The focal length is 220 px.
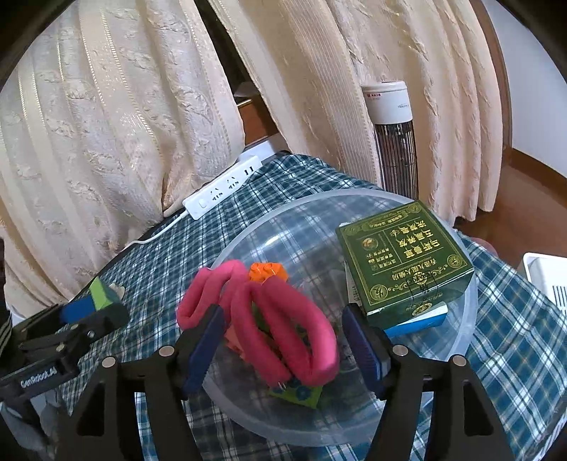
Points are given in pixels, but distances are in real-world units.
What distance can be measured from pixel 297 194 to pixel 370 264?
233 millimetres

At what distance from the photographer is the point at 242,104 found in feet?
1.43

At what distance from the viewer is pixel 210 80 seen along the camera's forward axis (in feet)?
0.97

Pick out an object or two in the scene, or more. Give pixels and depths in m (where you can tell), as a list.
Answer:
- bowl (461, 340): 0.080 m
- small green ringed block (298, 394): 0.113 m
- orange brick (268, 272)
- dark green printed box (404, 262): 0.103 m
- blue-and-white box (418, 325): 0.110 m
- white tray (546, 280)

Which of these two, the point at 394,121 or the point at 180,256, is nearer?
the point at 180,256

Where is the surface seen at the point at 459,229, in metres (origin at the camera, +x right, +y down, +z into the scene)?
(0.969, -0.111, 0.924)

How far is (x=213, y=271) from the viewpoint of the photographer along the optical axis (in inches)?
7.08

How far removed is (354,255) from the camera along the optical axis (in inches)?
4.73

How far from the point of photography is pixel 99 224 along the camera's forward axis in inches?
16.68

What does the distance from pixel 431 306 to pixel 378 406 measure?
2.71 inches

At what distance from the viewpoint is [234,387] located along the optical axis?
0.476 feet

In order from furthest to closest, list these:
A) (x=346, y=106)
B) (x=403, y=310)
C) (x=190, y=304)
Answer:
1. (x=346, y=106)
2. (x=190, y=304)
3. (x=403, y=310)

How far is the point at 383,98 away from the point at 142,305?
23.82 inches

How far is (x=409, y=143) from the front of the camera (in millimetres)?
443

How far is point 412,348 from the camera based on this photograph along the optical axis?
0.390 ft

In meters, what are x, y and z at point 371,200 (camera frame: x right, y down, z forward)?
(0.090, -0.051, 0.211)

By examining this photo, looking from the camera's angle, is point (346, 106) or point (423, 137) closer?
point (346, 106)

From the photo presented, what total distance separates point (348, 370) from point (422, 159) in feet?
2.53
